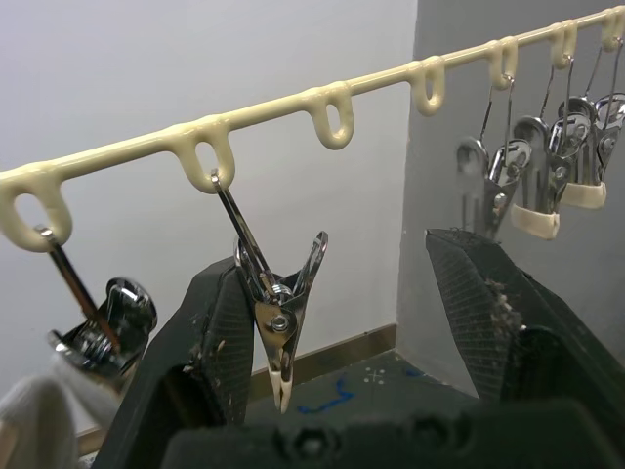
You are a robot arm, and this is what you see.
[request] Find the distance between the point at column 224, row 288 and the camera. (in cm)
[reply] Maybe 8.0 centimetres.
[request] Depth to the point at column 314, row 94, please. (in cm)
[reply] The camera is 10.4 centimetres from the point at column 314, row 94.
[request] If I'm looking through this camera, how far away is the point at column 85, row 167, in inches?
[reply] It's about 3.6 inches away.
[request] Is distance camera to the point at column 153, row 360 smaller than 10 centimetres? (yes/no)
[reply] Yes
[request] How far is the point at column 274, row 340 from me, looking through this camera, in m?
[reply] Approximately 0.104 metres.
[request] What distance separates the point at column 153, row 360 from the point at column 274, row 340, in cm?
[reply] They're about 4.2 centimetres apart.
